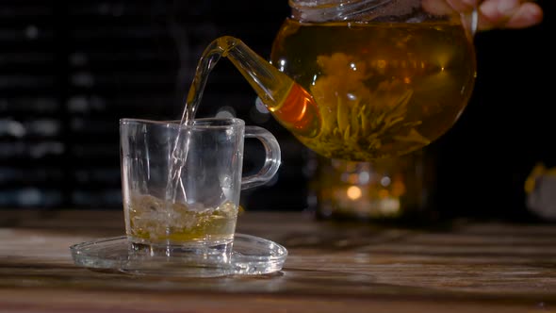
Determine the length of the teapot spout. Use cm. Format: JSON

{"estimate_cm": 8.7}

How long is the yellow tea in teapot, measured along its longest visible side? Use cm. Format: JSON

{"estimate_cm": 12.9}

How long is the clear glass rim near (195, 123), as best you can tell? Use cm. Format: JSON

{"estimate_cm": 8.1}

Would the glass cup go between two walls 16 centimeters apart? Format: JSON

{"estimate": true}

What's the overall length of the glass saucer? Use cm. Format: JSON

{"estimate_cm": 13.0}

